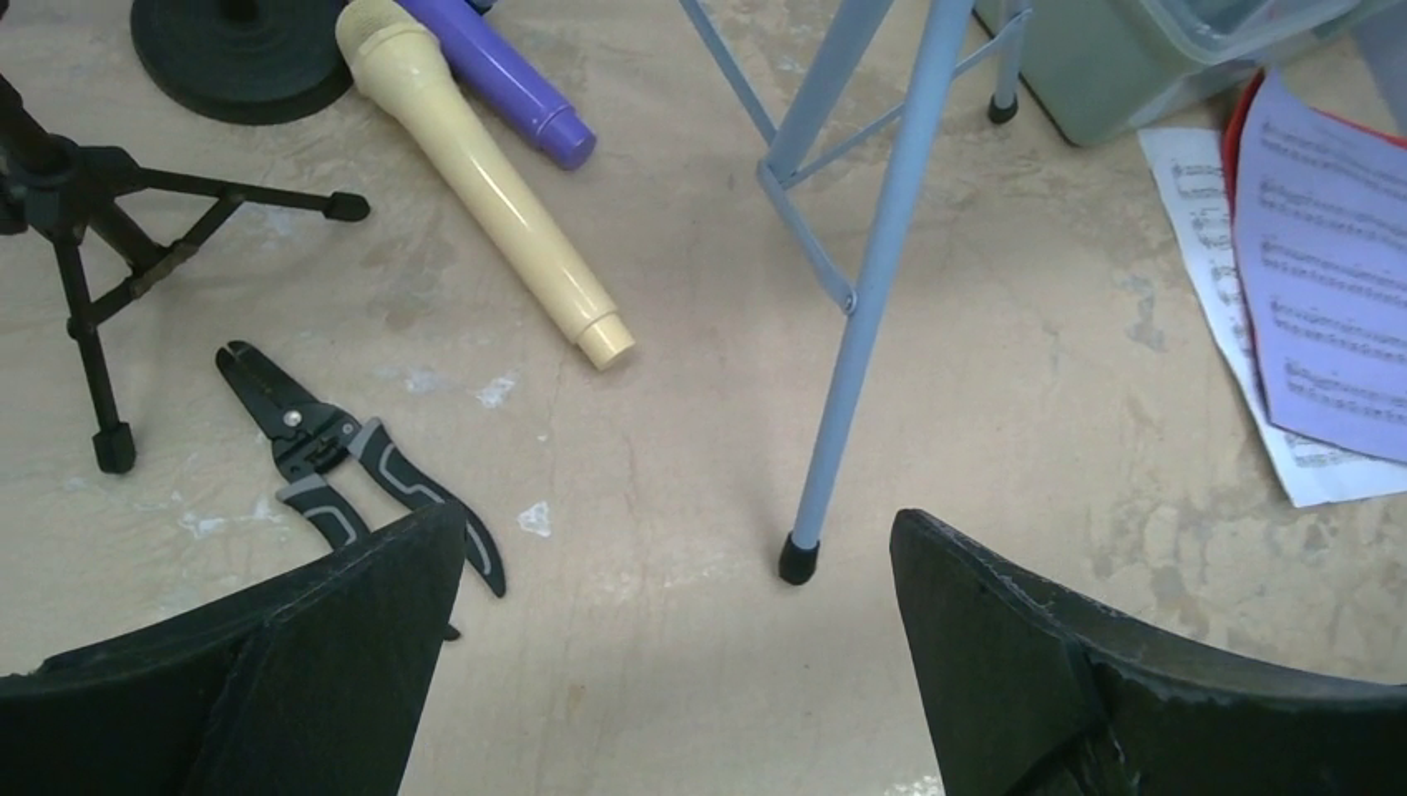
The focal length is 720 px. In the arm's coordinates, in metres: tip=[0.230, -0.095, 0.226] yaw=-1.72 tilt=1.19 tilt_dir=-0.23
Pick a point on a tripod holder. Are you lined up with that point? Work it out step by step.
Tripod holder: at (65, 181)
Spot straight below the gripper: (600, 599)
Error right in the picture: about -0.212 m
Error up in the picture: about 0.136 m
Picture right, in the arm's axes = (cos(yaw), sin(yaw)) = (cos(-1.72), sin(-1.72)) = (-0.149, -0.989)
Picture up, in the arm's axes = (-sin(yaw), cos(yaw)) = (0.989, -0.149)
Move = error right * picture right + error up * picture up = -0.212 * (-0.149, -0.989) + 0.136 * (0.989, -0.149) = (0.166, 0.189) m
Goal = tip + move = (0.230, -0.095) + (0.166, 0.189) = (0.396, 0.094) m
Distance to move = sqrt(0.166^2 + 0.189^2) = 0.252 m
Lined up (within 0.02 m)? 0.252 >= 0.02, so no
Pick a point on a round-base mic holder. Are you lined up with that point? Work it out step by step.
Round-base mic holder: at (241, 57)
Spot straight below the gripper: (600, 599)
Error right in the picture: about -0.207 m
Error up in the picture: about 0.269 m
Picture right, in the arm's axes = (cos(yaw), sin(yaw)) = (cos(-1.72), sin(-1.72)) = (-0.149, -0.989)
Picture up, in the arm's axes = (-sin(yaw), cos(yaw)) = (0.989, -0.149)
Move = error right * picture right + error up * picture up = -0.207 * (-0.149, -0.989) + 0.269 * (0.989, -0.149) = (0.297, 0.165) m
Goal = tip + move = (0.230, -0.095) + (0.297, 0.165) = (0.527, 0.070) m
Distance to move = sqrt(0.297^2 + 0.165^2) = 0.340 m
Lined up (within 0.02 m)? 0.340 >= 0.02, so no
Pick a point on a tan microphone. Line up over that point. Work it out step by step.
Tan microphone: at (389, 45)
Spot straight below the gripper: (600, 599)
Error right in the picture: about -0.130 m
Error up in the picture: about 0.270 m
Picture right, in the arm's axes = (cos(yaw), sin(yaw)) = (cos(-1.72), sin(-1.72)) = (-0.149, -0.989)
Picture up, in the arm's axes = (-sin(yaw), cos(yaw)) = (0.989, -0.149)
Move = error right * picture right + error up * picture up = -0.130 * (-0.149, -0.989) + 0.270 * (0.989, -0.149) = (0.286, 0.088) m
Goal = tip + move = (0.230, -0.095) + (0.286, 0.088) = (0.516, -0.007) m
Distance to move = sqrt(0.286^2 + 0.088^2) = 0.299 m
Already lined up (within 0.02 m)? 0.299 >= 0.02, so no
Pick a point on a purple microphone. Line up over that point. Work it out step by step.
Purple microphone: at (490, 67)
Spot straight below the gripper: (600, 599)
Error right in the picture: about -0.081 m
Error up in the picture: about 0.281 m
Picture right, in the arm's axes = (cos(yaw), sin(yaw)) = (cos(-1.72), sin(-1.72)) = (-0.149, -0.989)
Picture up, in the arm's axes = (-sin(yaw), cos(yaw)) = (0.989, -0.149)
Move = error right * picture right + error up * picture up = -0.081 * (-0.149, -0.989) + 0.281 * (0.989, -0.149) = (0.290, 0.038) m
Goal = tip + move = (0.230, -0.095) + (0.290, 0.038) = (0.520, -0.057) m
Distance to move = sqrt(0.290^2 + 0.038^2) = 0.292 m
Already lined up (within 0.02 m)? 0.292 >= 0.02, so no
